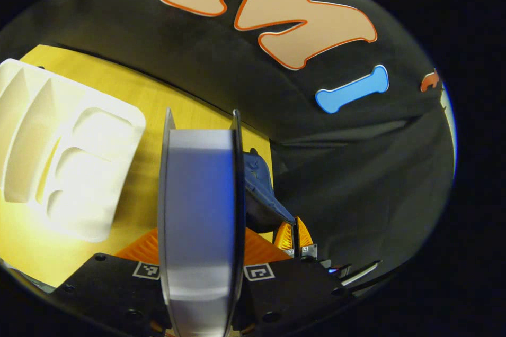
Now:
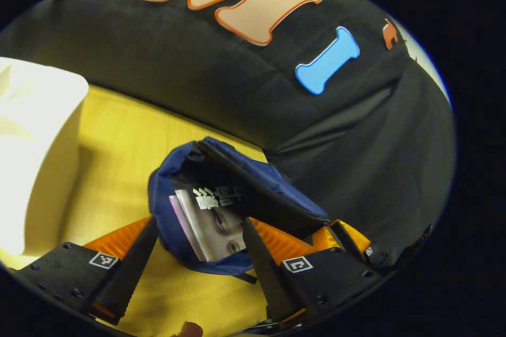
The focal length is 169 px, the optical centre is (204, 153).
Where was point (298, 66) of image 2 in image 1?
[320, 90]
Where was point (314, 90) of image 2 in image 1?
[328, 110]
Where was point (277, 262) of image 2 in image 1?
on the gripper
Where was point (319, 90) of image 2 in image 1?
[333, 111]
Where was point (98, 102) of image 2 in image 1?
[127, 87]
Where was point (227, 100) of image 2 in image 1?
[246, 102]
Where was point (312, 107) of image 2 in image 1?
[322, 121]
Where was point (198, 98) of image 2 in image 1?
[221, 97]
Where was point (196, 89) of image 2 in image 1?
[221, 90]
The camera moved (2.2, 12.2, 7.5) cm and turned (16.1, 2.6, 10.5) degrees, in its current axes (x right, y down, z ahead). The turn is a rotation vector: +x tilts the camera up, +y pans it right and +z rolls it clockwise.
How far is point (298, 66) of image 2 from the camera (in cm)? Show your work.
Match in image 1: (320, 90)
Lens distortion: too large to triangulate
Depth by eye ≈ 35.0 cm
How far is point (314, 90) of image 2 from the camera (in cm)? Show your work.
Match in image 1: (328, 110)
Lens distortion: too large to triangulate
Depth by eye ≈ 42.2 cm
